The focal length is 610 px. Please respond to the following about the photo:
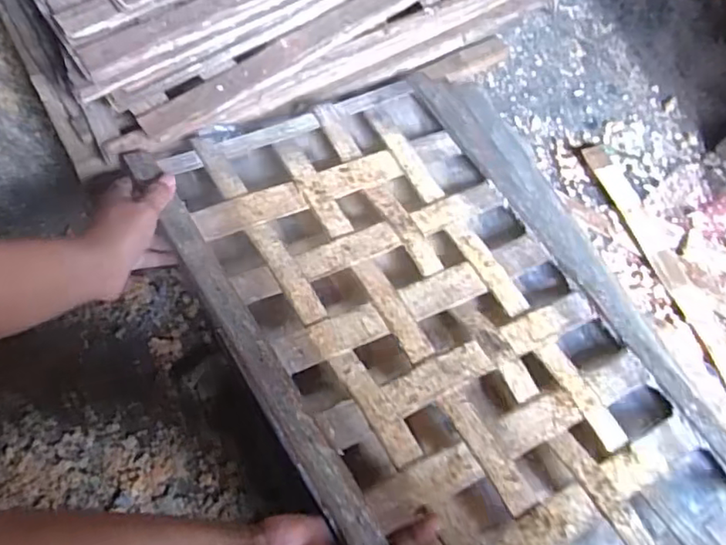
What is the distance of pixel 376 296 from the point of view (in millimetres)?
531

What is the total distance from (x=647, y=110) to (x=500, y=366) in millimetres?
511

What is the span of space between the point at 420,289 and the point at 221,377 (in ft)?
0.711

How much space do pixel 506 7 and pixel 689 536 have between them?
2.001 ft

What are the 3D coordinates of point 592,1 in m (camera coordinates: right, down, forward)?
(0.339, -0.400, 0.903)

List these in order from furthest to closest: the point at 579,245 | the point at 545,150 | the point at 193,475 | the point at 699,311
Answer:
the point at 545,150
the point at 699,311
the point at 579,245
the point at 193,475

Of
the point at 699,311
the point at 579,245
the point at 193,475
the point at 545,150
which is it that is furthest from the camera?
the point at 545,150

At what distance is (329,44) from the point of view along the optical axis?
621 millimetres

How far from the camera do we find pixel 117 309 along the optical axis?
0.626m

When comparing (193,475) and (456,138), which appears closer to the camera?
(193,475)

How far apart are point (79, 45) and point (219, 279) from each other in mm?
223

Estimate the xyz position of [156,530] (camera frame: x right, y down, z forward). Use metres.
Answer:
(-0.119, 0.149, 0.347)

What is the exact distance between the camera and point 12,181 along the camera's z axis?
699mm

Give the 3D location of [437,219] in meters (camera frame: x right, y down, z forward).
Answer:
(0.073, -0.052, 0.598)

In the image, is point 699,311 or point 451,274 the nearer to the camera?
point 451,274

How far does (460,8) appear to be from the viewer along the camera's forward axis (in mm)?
712

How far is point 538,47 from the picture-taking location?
84.8cm

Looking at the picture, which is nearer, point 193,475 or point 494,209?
point 193,475

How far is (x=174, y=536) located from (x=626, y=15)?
878 millimetres

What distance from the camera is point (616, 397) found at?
21.10 inches

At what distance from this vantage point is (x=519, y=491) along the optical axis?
468mm

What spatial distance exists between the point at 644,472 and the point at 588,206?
13.52 inches

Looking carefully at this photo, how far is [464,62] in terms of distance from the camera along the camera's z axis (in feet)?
2.600
